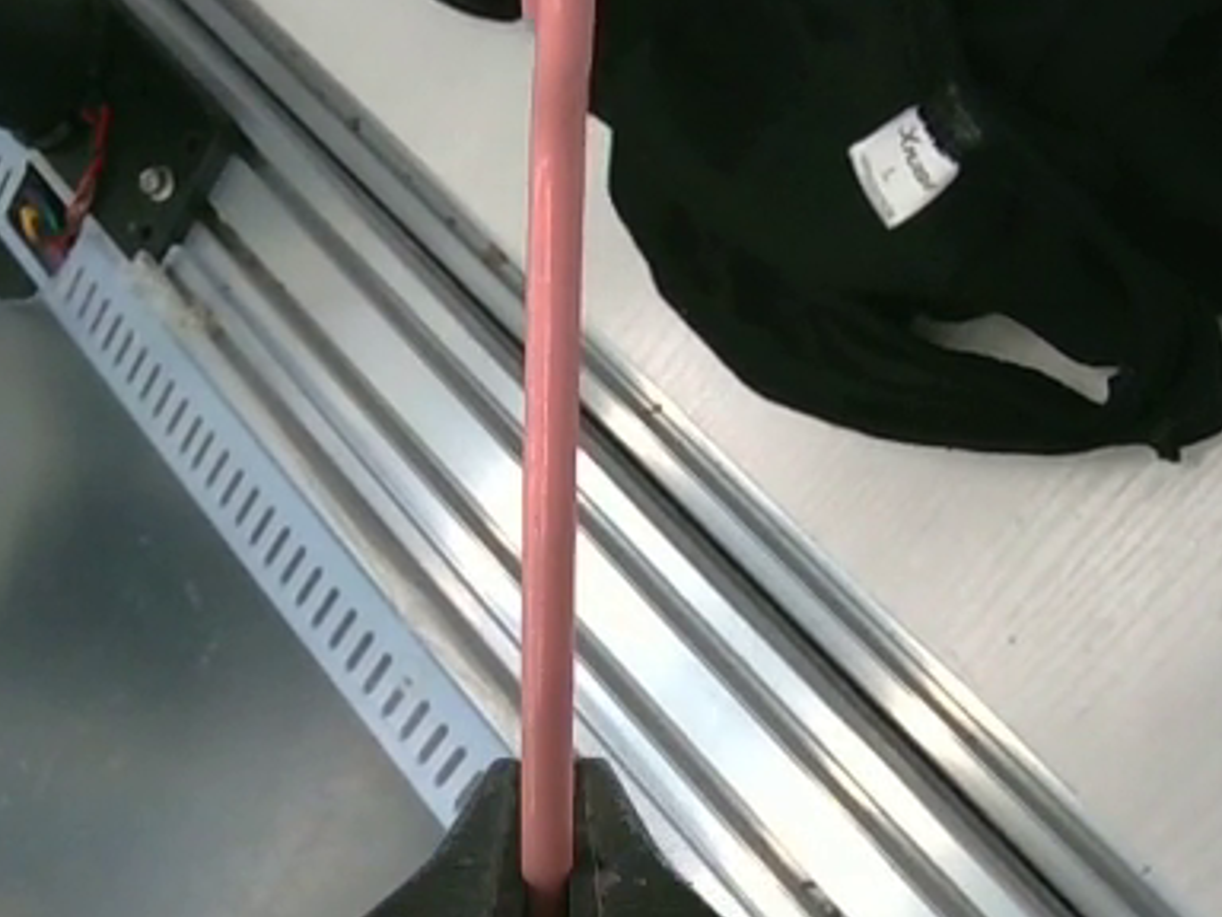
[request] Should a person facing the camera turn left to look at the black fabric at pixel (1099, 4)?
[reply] Yes
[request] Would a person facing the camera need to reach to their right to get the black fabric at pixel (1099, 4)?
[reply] No
